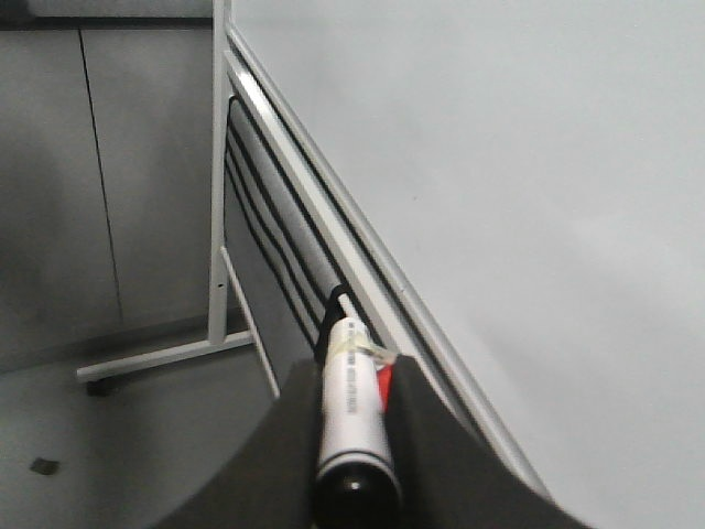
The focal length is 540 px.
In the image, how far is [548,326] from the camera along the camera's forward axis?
0.975 feet

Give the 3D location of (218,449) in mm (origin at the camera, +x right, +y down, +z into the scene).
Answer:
(-286, 405, 1123)

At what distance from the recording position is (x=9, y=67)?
2.428ft

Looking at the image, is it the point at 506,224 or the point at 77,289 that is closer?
the point at 506,224

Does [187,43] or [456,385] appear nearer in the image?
[456,385]

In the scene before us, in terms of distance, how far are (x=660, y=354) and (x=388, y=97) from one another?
0.836 feet

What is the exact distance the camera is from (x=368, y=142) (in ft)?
1.450

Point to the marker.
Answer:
[353,419]

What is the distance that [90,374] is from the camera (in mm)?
1147

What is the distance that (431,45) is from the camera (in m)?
0.347

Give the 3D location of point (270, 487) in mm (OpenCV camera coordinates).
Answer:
(-11, 30, 70)

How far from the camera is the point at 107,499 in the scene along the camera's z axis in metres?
1.008

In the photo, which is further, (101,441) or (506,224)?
(101,441)

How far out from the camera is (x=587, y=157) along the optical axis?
25.4cm

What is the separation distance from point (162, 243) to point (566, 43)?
908mm

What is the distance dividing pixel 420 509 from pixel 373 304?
39.6 cm

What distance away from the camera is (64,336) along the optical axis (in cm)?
110.8

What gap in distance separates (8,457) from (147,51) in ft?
2.635
